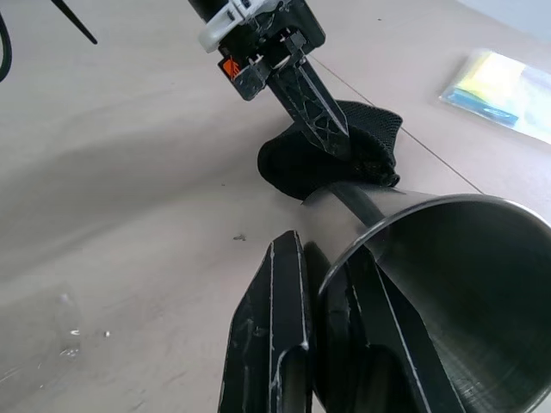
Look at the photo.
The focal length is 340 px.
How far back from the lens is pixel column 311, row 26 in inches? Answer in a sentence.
It's about 7.6 in away.

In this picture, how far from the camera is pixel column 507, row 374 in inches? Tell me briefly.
3.1 in, roughly.

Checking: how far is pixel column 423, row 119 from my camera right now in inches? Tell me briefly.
Roughly 14.3 in.

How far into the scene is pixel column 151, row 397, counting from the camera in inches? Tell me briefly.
Looks like 6.6 in.

